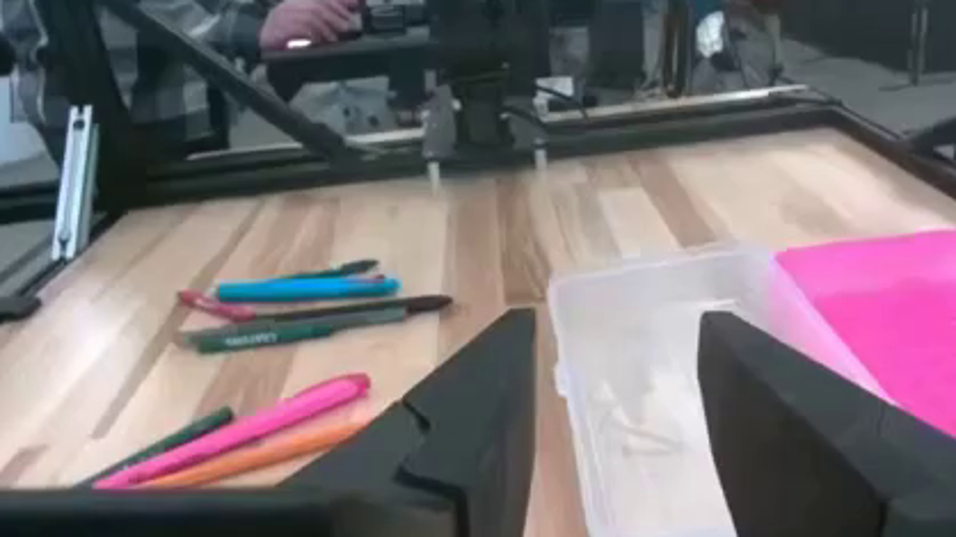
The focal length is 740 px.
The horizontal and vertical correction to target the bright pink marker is 4.9 in left and 7.0 in down.
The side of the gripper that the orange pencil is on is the left.
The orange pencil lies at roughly 14.4 in from the camera.
